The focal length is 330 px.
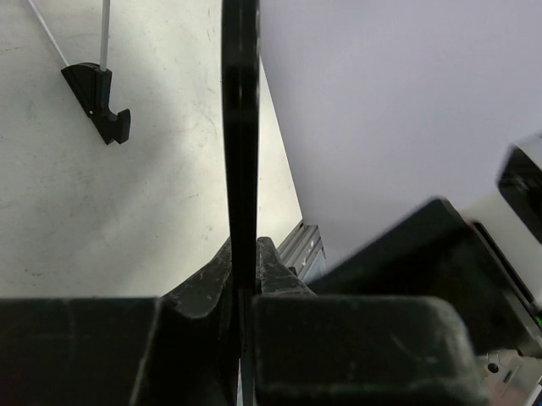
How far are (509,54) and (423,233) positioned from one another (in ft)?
1.93

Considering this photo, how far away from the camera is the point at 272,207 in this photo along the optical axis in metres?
0.62

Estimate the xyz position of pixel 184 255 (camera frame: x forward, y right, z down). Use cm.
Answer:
(38.5, -9.3, 5.6)

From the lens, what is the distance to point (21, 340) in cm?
3.1

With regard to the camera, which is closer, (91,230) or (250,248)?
(250,248)

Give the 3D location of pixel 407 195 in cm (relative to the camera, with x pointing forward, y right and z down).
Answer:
(71.3, 30.8, -2.3)

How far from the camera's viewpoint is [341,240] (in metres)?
0.81

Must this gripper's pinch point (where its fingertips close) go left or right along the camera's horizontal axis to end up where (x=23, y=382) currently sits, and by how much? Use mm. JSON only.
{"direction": "left", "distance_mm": 16}

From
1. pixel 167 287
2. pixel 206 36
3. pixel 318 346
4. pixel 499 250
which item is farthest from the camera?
pixel 206 36

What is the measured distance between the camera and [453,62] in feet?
1.99

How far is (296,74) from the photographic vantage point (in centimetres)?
71.0

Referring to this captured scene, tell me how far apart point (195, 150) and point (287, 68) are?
38.5 cm

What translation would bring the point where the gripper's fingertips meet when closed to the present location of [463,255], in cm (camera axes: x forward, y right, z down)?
(2.5, 11.0, 0.9)

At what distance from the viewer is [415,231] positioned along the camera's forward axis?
181 millimetres

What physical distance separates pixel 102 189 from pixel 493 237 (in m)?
0.30

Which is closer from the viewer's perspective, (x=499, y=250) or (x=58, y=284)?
(x=499, y=250)

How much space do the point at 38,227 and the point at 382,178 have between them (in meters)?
0.64

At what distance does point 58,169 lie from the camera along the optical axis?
0.27m

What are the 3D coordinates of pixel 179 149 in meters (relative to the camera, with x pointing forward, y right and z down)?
(0.403, -0.104, -0.069)

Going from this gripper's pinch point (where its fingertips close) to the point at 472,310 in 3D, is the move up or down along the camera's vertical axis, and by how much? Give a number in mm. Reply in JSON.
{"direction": "down", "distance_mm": 33}

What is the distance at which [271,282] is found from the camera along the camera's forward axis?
0.298 feet

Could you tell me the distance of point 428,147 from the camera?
667 mm

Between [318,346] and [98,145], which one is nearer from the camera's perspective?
[318,346]

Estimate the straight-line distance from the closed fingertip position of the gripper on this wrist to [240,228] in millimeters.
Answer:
73

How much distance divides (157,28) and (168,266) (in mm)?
284

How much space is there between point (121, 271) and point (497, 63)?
685 millimetres

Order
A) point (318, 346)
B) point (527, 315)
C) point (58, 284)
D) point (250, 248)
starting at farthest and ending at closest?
point (58, 284) → point (527, 315) → point (250, 248) → point (318, 346)
